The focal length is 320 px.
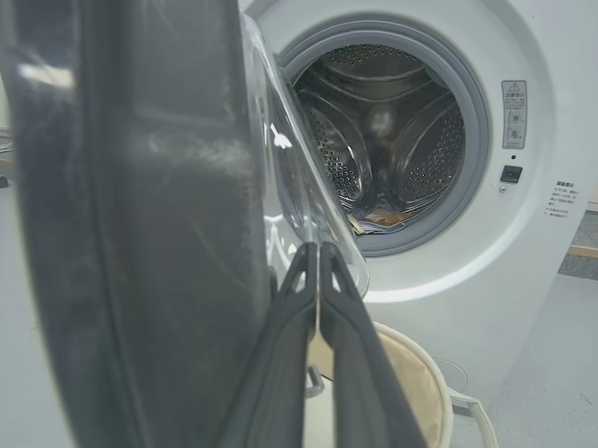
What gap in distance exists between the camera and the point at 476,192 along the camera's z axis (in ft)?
1.35

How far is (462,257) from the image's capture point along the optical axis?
455mm

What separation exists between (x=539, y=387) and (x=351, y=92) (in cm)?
79.5

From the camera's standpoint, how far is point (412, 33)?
14.06 inches

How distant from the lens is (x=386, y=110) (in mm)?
717

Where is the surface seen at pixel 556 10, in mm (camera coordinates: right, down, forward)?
(272, -227, 289)

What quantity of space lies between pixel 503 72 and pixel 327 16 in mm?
227

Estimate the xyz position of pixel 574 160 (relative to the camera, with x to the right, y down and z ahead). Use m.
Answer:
(0.332, -0.077, 0.338)

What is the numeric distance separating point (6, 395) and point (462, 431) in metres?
0.88

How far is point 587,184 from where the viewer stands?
0.34 meters

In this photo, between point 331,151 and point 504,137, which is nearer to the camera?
point 504,137

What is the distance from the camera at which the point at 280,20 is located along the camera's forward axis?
0.40 metres

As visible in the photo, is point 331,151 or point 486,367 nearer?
point 486,367

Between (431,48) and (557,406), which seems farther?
(557,406)

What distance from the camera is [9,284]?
94.5 centimetres

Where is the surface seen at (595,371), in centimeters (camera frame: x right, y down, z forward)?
(70.5, 35.5, 66.3)

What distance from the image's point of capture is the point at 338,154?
81.7 cm

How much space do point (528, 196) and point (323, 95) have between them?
537mm

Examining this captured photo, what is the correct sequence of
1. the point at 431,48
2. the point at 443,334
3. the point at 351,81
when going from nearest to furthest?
the point at 431,48
the point at 443,334
the point at 351,81

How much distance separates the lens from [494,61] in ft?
1.12

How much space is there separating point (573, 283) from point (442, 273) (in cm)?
87.6

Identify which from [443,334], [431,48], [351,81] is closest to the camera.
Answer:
[431,48]

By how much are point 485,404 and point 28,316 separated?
106.7cm
